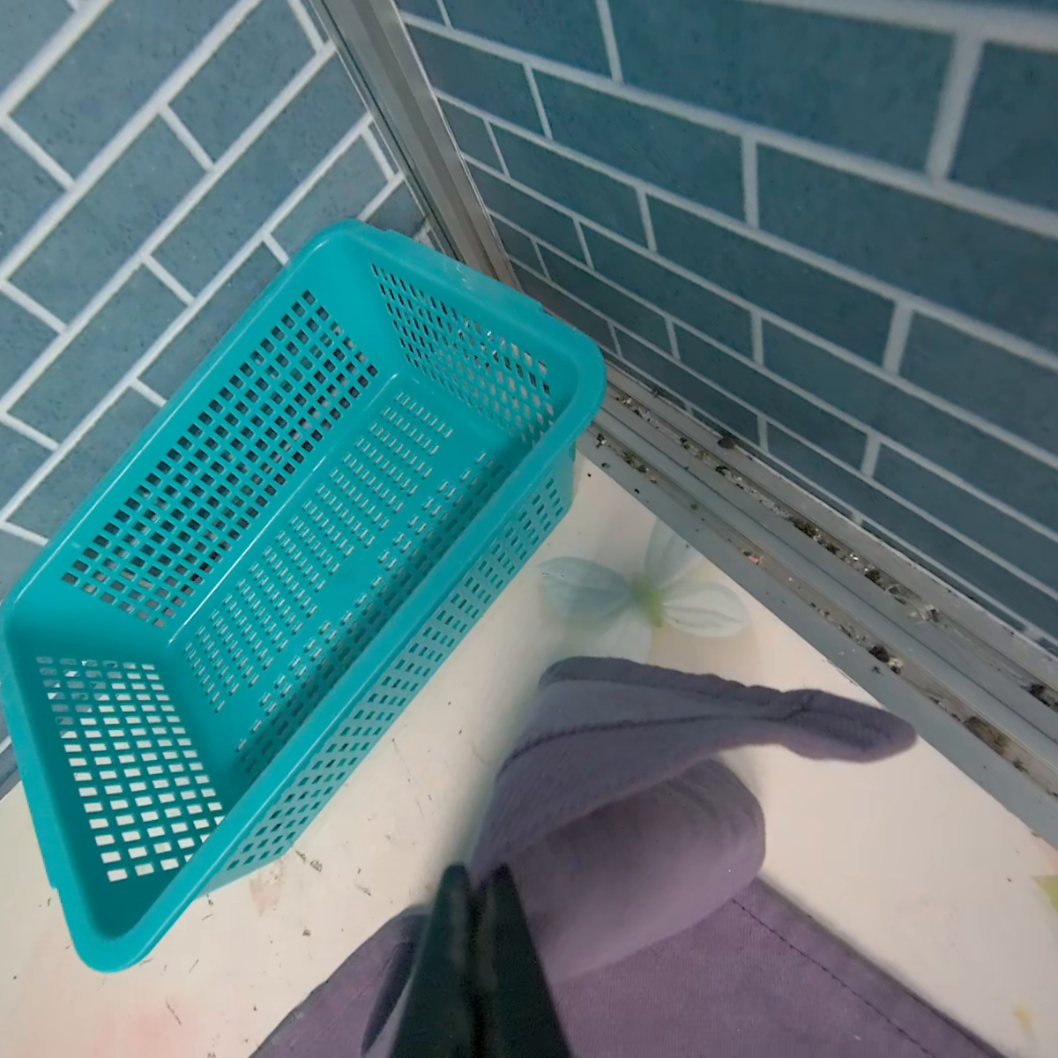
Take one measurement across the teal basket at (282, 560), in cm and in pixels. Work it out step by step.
Actual span ≈ 35.8 cm
Opposite edges: (41, 851), (506, 287)
Apparent span = √((506 - 41)² + (851 - 287)²) = 731 px
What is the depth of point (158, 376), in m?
0.40
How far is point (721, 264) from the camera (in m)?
0.27
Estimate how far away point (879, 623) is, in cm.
29.7
